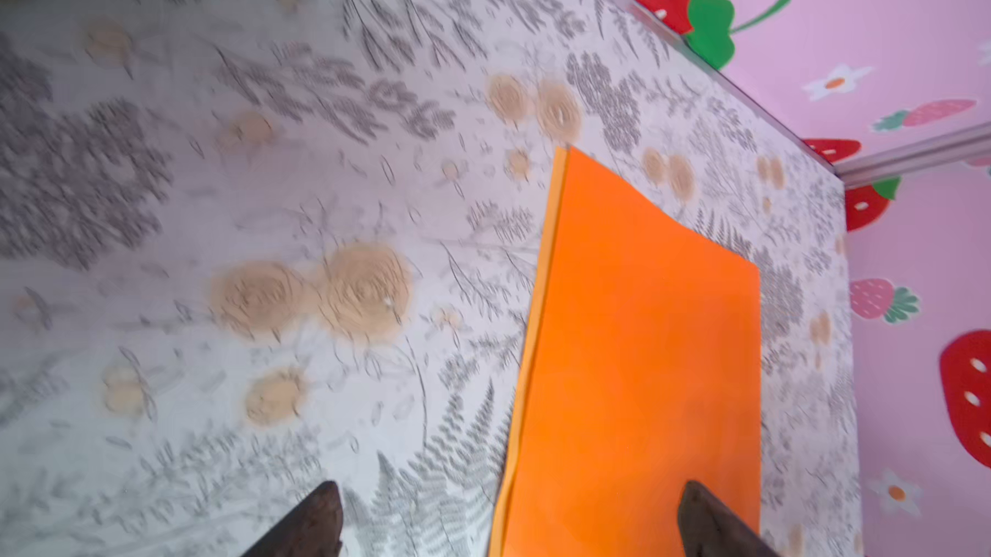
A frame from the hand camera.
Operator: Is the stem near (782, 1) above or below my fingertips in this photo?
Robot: In the photo, the stem near (782, 1) is above the fingertips.
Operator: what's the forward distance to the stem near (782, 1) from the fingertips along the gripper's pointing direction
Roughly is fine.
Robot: The stem near (782, 1) is 0.34 m ahead.
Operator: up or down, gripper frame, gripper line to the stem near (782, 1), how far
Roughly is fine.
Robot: You need 0.15 m up.
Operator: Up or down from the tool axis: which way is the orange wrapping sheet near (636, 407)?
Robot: The gripper should go down.
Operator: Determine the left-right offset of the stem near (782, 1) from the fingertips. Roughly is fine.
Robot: I'd say 0.25 m to the right.
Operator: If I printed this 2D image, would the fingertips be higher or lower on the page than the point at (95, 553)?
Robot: In the 2D image, the fingertips appear higher than the point at (95, 553).
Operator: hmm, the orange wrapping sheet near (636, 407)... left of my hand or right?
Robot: Should be right.
